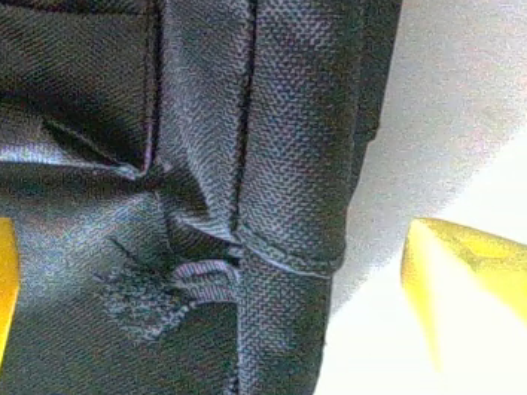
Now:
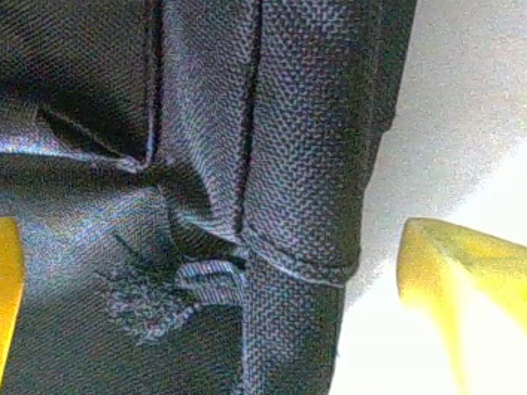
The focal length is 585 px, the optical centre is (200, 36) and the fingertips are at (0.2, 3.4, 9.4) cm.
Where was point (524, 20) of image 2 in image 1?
[501, 34]
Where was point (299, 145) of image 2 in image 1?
[289, 147]
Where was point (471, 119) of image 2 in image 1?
[454, 126]
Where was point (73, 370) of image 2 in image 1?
[71, 370]
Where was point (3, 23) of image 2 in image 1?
[9, 39]
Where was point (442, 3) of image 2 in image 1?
[423, 21]
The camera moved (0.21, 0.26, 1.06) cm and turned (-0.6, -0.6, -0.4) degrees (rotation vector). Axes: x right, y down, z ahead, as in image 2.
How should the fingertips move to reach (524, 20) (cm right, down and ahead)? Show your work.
Same point in image 1: (501, 34)
Lens distortion: small
With the camera's turn undone = (501, 34) rotated by (0.6, 0.6, 0.4) degrees = (509, 30)
Disparity in x = 509 - 524 = -15 px
Pixels from centre = 509 - 200 = 309 px
Depth = (focal length * move right - pixels from centre * move ahead) / disparity = (585 * 0.21 - 309 * 1.06) / (-15) = (122.85 - 327.54) / (-15) = -204.69 / (-15) = 13.6 cm
Right of the camera = (x - centre x) * depth / focal length = (524 - 200) * 13.6 / 585 = 7.5 cm
Down from the camera = (y - centre y) * depth / focal length = (20 - 36) * 13.6 / 585 = -0.4 cm
From the fingertips = (right, down, depth) - fingertips = (7.5, -0.4, 13.6) - (0.2, 3.4, 9.4) = (7.3, -3.8, 4.2) cm
If I closed now, would that point be between the fingertips? no
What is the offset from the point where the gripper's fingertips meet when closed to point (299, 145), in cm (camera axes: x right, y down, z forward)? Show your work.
Same point in image 1: (289, 147)
Lens distortion: small
With the camera's turn undone = (289, 147) rotated by (0.6, 0.6, 0.4) degrees = (294, 141)
Disparity in x = 294 - 299 = -5 px, too small to triangulate
Depth: about 9.5 cm
Right of the camera = (x - centre x) * depth / focal length = (299 - 200) * 9.5 / 585 = 1.6 cm
Down from the camera = (y - centre y) * depth / focal length = (145 - 36) * 9.5 / 585 = 1.8 cm
From the fingertips = (right, down, depth) - fingertips = (1.6, 1.8, 9.5) - (0.2, 3.4, 9.4) = (1.4, -1.6, 0.1) cm
If I closed now, would that point be between the fingertips? maybe
